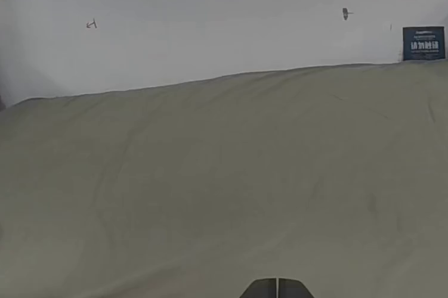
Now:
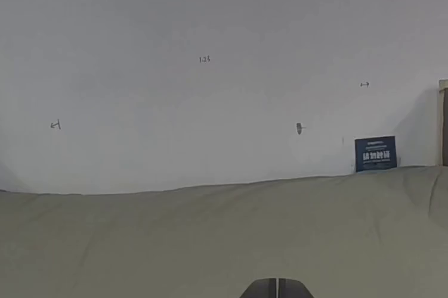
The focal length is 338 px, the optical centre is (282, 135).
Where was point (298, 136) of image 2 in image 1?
[344, 22]
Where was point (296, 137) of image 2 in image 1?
[341, 23]
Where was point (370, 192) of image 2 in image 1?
[419, 80]
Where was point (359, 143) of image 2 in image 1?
[407, 31]
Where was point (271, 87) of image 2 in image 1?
out of view
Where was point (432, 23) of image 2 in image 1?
out of view
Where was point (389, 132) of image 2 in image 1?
[438, 22]
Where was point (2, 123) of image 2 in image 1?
[35, 32]
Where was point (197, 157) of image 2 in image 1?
[239, 44]
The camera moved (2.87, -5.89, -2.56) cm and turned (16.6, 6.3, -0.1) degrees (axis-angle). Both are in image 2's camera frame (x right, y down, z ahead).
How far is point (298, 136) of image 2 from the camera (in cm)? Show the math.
Match in image 1: (344, 22)
Lens distortion: too large to triangulate
Depth ~ 128.1 cm
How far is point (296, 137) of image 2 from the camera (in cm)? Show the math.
Match in image 1: (341, 23)
Lens distortion: too large to triangulate
Depth ~ 128.1 cm
